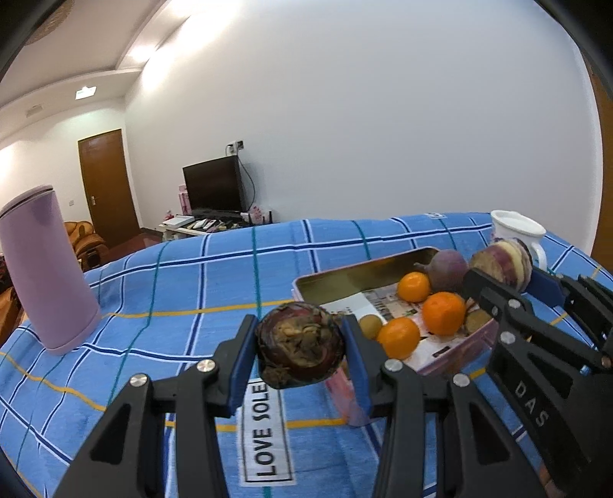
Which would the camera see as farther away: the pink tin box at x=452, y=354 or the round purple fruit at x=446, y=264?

The round purple fruit

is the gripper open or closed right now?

closed around something round

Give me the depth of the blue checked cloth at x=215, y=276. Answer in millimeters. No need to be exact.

308 millimetres

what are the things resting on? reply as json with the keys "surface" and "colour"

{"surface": "striped cloth", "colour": "blue"}

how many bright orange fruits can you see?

three of them

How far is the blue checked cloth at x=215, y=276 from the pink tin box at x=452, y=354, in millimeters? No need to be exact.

291 millimetres

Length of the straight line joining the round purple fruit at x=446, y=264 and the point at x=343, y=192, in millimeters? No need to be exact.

1203 millimetres

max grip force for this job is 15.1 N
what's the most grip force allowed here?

the grip force limit is 15.1 N.

